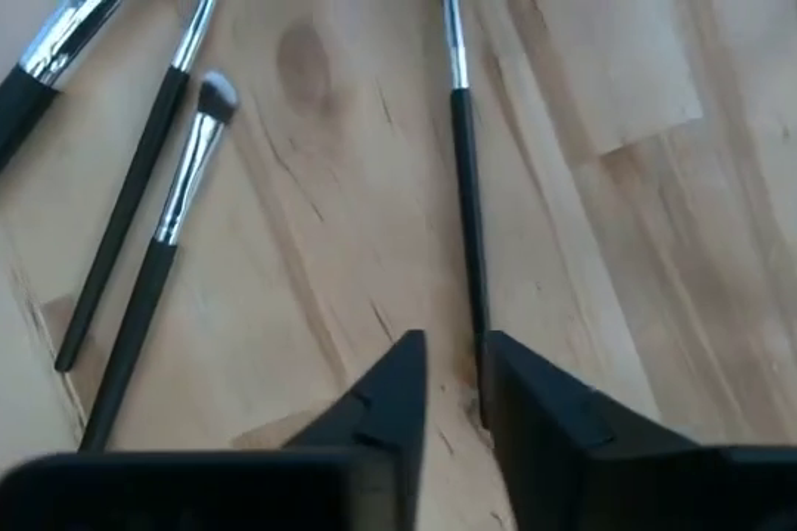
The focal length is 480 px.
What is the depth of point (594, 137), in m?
0.15
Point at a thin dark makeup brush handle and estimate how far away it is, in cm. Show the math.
Position in the image: (173, 90)
Opposite edges: (61, 370), (181, 72)
Size in the image = sqrt((181 - 61)^2 + (370 - 72)^2) = 321 px
Real size: about 10.4 cm
Depth = focal length * real size / size in the image = 480 * 10.4 / 321 = 15.6 cm
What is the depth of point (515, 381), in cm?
8.2
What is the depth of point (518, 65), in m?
0.15
